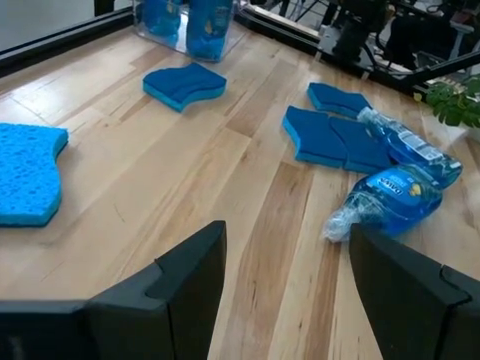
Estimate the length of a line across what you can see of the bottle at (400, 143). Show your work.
Physical span ≈ 16.5 cm
Edge pixels: (358, 116), (455, 179)
Span in pixels = √((455 - 358)² + (179 - 116)²) = 116 px
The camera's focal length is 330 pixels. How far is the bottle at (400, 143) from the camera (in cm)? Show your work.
Depth = focal length · physical span / span in pixels = 330 · 16.5 / 116 = 46.9 cm
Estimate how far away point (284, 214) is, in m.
0.33
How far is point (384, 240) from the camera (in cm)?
9.0
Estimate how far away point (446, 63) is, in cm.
65.6
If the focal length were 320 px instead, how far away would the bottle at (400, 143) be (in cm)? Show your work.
Depth = focal length · physical span / span in pixels = 320 · 16.5 / 116 = 45.5 cm
